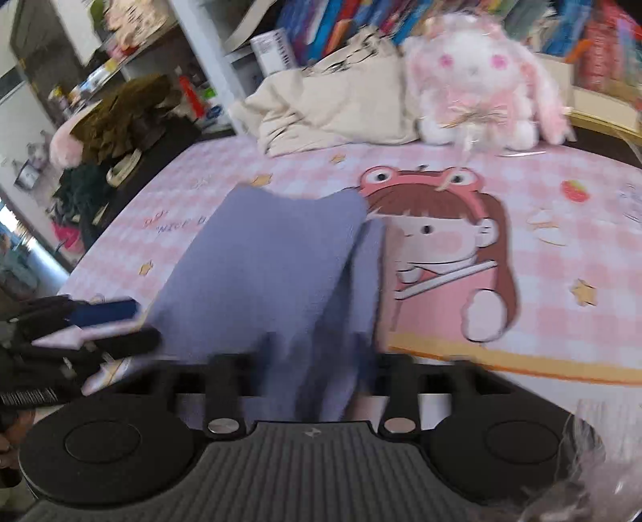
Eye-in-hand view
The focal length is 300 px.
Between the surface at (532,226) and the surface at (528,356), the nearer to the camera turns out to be the surface at (528,356).
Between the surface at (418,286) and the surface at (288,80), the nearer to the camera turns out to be the surface at (418,286).
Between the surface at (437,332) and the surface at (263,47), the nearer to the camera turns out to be the surface at (437,332).
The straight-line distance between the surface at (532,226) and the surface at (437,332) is 14.5 cm.
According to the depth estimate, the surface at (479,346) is 17.7 cm from the camera.
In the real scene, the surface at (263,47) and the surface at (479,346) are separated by 51.1 cm, point to point.
